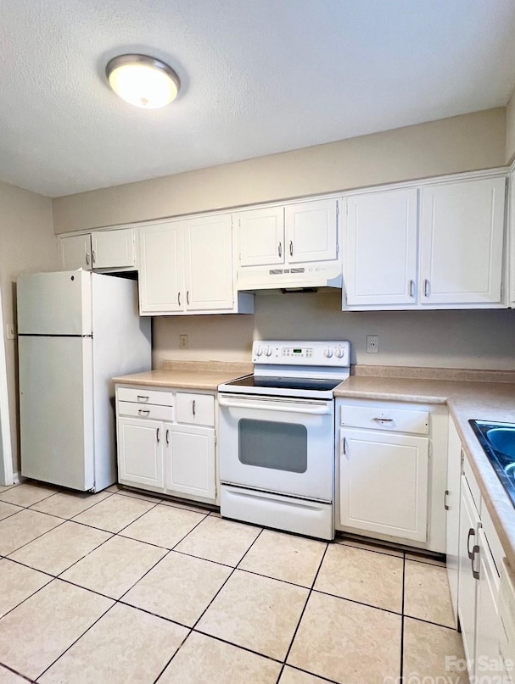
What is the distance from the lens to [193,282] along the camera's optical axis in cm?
264

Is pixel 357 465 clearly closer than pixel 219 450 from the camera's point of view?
Yes

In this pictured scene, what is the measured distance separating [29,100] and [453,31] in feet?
6.29

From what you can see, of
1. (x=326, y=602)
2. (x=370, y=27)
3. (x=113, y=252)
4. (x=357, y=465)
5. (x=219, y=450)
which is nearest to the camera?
(x=370, y=27)

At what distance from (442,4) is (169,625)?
2.59 m

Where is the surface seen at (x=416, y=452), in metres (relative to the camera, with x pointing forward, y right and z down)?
(1.83, 0.82, 0.57)

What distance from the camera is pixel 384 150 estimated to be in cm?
206

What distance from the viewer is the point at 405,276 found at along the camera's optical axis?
208 cm

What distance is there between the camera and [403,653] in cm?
134

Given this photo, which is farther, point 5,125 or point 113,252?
point 113,252

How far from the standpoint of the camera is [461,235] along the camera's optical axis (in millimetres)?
1951

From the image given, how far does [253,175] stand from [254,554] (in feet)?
7.63

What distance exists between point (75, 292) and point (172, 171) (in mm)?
1115

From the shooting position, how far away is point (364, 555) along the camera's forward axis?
192 centimetres

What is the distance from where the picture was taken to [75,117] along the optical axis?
1918mm

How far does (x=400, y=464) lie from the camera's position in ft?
6.13

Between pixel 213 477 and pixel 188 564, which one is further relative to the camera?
pixel 213 477

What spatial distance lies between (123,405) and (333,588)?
70.9 inches

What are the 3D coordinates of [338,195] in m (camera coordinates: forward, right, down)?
(2.21, 0.50, -0.91)

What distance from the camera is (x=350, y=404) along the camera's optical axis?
196 centimetres

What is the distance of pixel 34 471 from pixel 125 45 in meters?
2.86

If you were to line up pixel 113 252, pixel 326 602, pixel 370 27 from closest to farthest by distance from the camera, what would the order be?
pixel 370 27, pixel 326 602, pixel 113 252

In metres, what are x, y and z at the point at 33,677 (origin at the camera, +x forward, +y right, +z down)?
(1.27, -0.80, 1.20)
